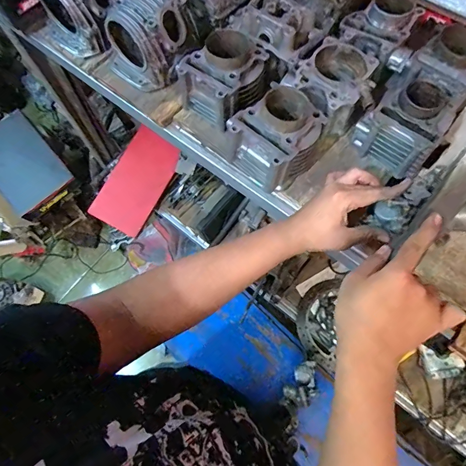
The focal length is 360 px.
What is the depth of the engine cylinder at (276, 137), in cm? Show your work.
Endpoints: (238, 169), (313, 105)
Physical size ≈ 14.2 cm
Apparent size = √((313 − 238)² + (169 − 105)²) = 99 px
Depth = focal length × physical size / apparent size = 360 × 14.2 / 99 = 51.6 cm
